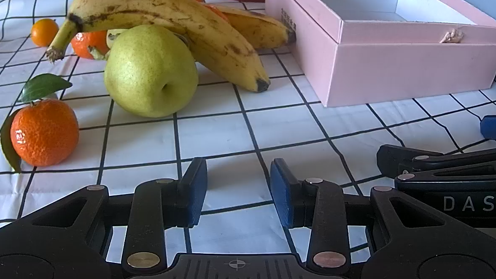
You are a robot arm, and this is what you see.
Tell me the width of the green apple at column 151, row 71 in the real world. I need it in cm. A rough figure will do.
6

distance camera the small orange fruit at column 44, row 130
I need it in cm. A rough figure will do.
15

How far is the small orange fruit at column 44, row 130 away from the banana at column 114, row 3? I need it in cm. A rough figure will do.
9

